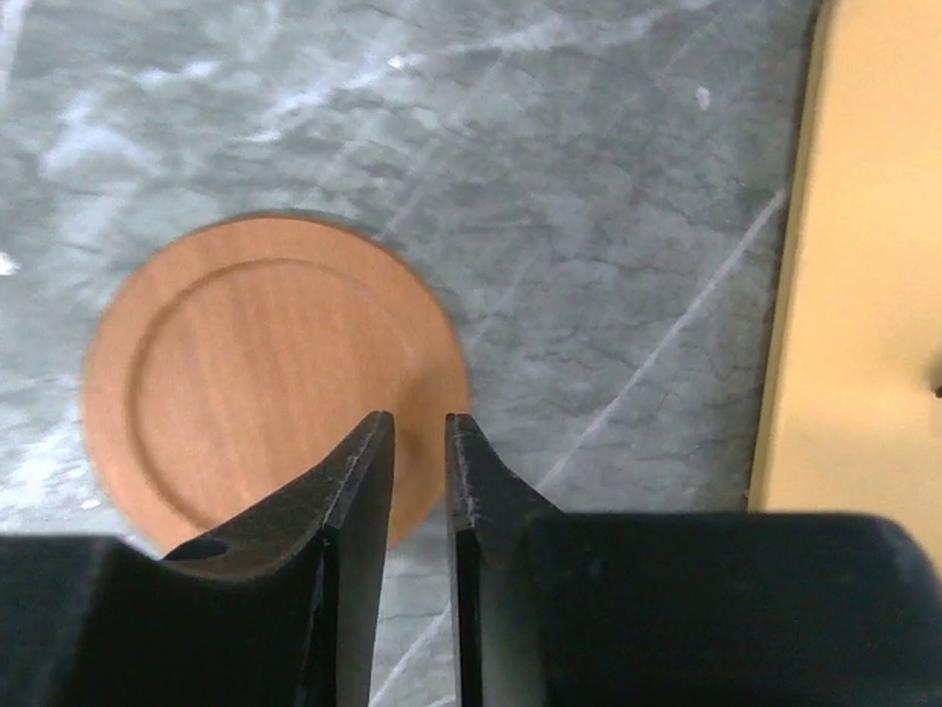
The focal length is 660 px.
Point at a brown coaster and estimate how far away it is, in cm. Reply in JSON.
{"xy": [277, 332], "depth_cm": 15.7}
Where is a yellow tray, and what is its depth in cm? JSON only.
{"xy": [929, 289], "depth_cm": 18.2}
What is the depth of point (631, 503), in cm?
18.0
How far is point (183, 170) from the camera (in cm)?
15.5
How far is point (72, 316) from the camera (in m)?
0.155
